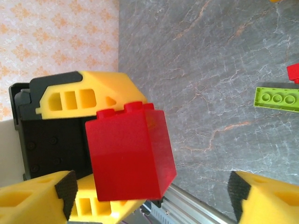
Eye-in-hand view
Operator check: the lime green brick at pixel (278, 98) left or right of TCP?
Hmm, right.
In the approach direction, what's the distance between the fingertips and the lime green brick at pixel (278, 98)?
7.3 in ahead.
